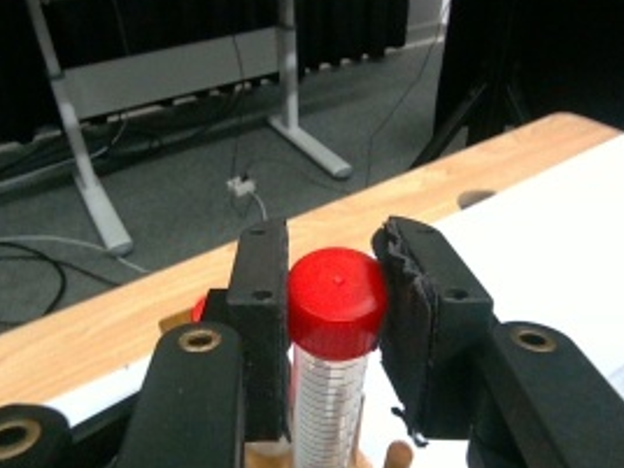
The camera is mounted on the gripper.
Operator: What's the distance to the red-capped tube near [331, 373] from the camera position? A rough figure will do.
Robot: About 0.09 metres
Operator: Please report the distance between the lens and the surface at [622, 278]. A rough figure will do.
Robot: About 0.38 metres
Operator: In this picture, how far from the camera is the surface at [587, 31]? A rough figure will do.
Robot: About 1.23 metres
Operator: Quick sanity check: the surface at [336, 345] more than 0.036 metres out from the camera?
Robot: Yes
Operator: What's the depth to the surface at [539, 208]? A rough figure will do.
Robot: About 0.45 metres
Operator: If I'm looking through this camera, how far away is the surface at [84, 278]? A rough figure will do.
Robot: About 1.30 metres
